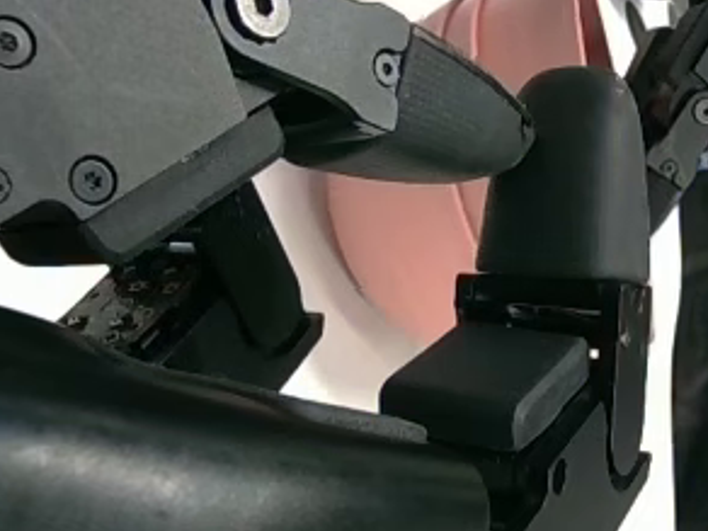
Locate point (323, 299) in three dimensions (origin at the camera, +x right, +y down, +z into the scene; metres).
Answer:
(-0.008, 0.010, 0.276)

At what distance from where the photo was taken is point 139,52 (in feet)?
0.26

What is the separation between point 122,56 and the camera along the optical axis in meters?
0.08

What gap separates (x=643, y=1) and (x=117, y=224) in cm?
72.5

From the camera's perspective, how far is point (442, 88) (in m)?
0.11

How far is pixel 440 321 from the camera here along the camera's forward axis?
0.28m

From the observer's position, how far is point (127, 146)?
8.0 centimetres

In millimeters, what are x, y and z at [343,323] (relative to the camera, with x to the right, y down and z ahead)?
(-2, 17, 282)

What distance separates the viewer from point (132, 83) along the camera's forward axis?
80 millimetres

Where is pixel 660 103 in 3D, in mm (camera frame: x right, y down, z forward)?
(86, -46, 260)

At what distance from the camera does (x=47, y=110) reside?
0.07 meters

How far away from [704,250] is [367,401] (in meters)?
0.81

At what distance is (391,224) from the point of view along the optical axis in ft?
0.88

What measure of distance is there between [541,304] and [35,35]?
0.07 meters

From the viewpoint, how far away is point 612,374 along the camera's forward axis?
12.0 centimetres
